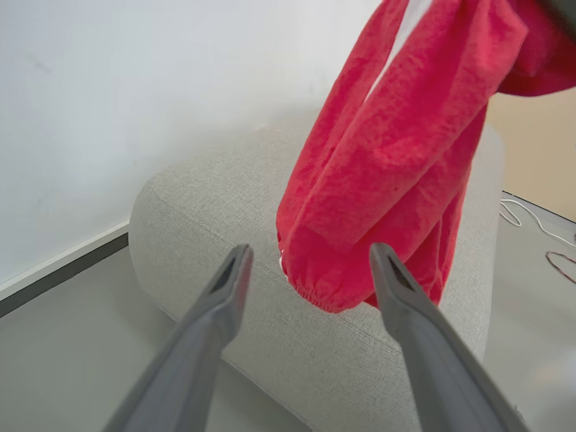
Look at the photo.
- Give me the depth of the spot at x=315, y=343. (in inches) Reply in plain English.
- In camera coordinates, the spot at x=315, y=343 has a depth of 14 in.
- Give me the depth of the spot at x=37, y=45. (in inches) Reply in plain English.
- In camera coordinates, the spot at x=37, y=45 has a depth of 18 in.
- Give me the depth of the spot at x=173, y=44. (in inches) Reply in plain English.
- In camera coordinates, the spot at x=173, y=44 has a depth of 25 in.
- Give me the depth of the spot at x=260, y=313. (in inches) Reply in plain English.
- In camera coordinates, the spot at x=260, y=313 has a depth of 15 in.
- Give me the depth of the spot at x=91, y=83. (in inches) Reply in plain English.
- In camera coordinates, the spot at x=91, y=83 has a depth of 21 in.
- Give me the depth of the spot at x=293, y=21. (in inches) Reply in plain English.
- In camera coordinates, the spot at x=293, y=21 has a depth of 36 in.
